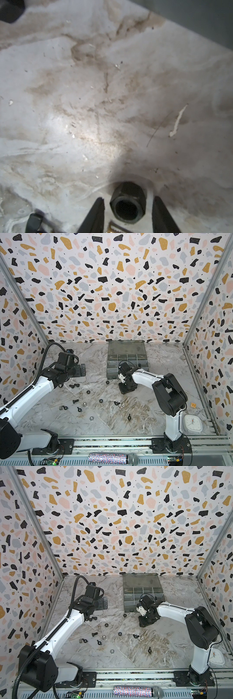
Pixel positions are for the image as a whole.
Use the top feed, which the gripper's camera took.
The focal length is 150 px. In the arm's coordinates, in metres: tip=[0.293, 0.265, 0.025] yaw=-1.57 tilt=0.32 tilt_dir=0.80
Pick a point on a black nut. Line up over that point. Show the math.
Black nut: at (127, 205)
Spot straight below the gripper: (127, 205)
Gap right in the picture ≈ 0.001 m
Gap up in the picture ≈ -0.001 m
Picture right, in the arm's axes = (cos(yaw), sin(yaw)) = (cos(-1.57), sin(-1.57)) = (0.001, -1.000)
Picture up, in the arm's axes = (-sin(yaw), cos(yaw)) = (1.000, 0.001)
Move = gap right · picture right + gap up · picture up = 0.001 · (0.001, -1.000) + (-0.001) · (1.000, 0.001) = (-0.001, -0.001) m
Goal = tip + move = (0.293, 0.265) + (-0.001, -0.001) = (0.292, 0.264) m
Distance to move = √((-0.001)² + (-0.001)²) = 0.001 m
Lined up before moving (within 0.02 m)? 0.001 < 0.02, so yes
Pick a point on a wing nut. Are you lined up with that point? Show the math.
Wing nut: at (33, 229)
Spot straight below the gripper: (127, 205)
Gap right in the picture ≈ -0.078 m
Gap up in the picture ≈ -0.038 m
Picture right, in the arm's axes = (cos(yaw), sin(yaw)) = (cos(-1.57), sin(-1.57)) = (0.001, -1.000)
Picture up, in the arm's axes = (-sin(yaw), cos(yaw)) = (1.000, 0.001)
Move = gap right · picture right + gap up · picture up = -0.078 · (0.001, -1.000) + (-0.038) · (1.000, 0.001) = (-0.038, 0.078) m
Goal = tip + move = (0.293, 0.265) + (-0.038, 0.078) = (0.255, 0.343) m
Distance to move = √((-0.038)² + 0.078²) = 0.087 m
Lined up (within 0.02 m)? 0.087 ≥ 0.02, so no
